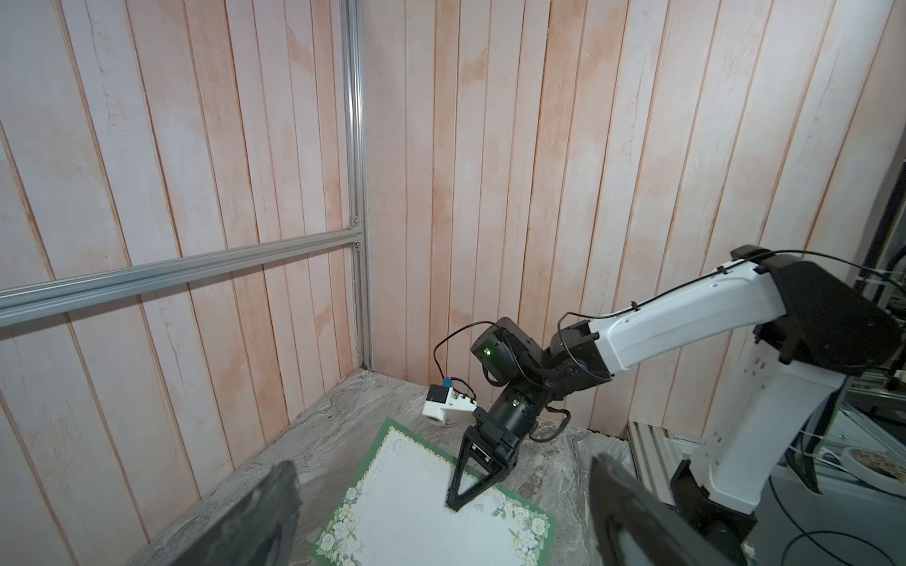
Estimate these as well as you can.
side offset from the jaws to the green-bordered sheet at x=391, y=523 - left 6.1 cm
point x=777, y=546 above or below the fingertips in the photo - below
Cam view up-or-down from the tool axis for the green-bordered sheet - down
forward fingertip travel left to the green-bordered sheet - 15.1 cm
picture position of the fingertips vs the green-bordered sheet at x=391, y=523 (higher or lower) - higher
